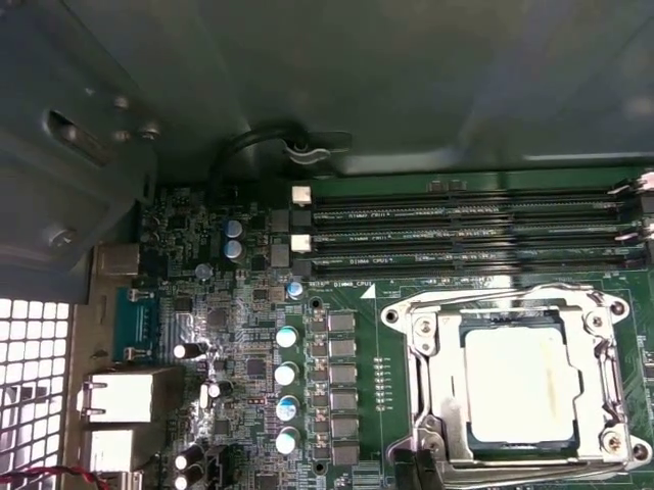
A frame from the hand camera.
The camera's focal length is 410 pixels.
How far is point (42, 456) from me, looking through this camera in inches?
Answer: 5.0 in
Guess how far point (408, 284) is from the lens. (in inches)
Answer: 6.8 in
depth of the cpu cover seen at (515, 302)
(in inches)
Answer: 6.6 in
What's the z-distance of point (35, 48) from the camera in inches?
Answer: 3.4 in
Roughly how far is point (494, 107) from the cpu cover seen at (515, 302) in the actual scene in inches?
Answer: 3.2 in
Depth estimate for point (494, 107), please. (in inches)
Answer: 5.3 in
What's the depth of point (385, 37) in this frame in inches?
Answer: 3.9 in
